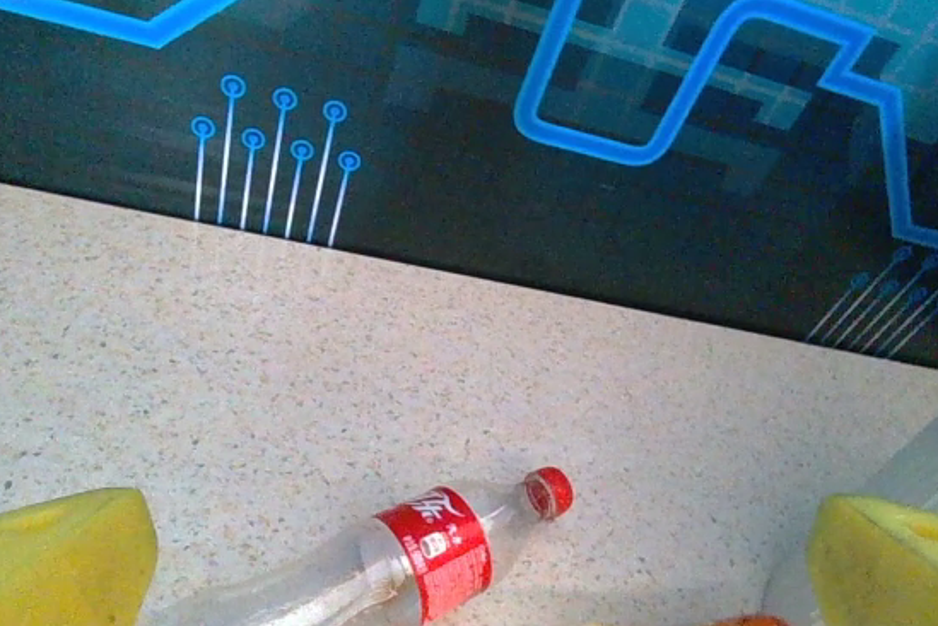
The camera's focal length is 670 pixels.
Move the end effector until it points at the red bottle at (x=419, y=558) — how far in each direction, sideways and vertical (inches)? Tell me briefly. That's 1.2 in to the left and 7.8 in down.
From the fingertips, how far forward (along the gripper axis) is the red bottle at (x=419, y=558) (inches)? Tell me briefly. 6.4 in.
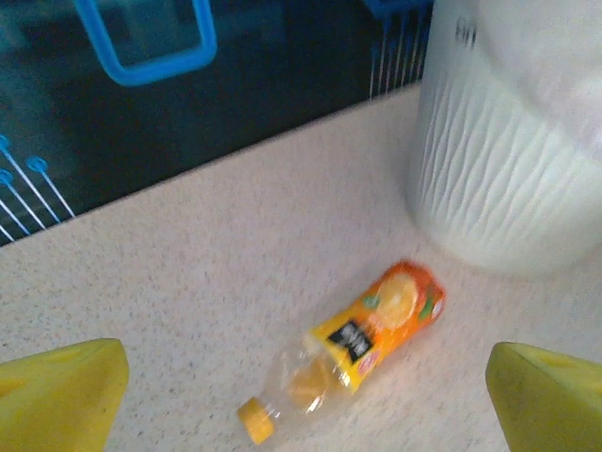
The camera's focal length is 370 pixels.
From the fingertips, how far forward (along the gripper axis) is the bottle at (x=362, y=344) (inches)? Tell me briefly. 6.0 in.
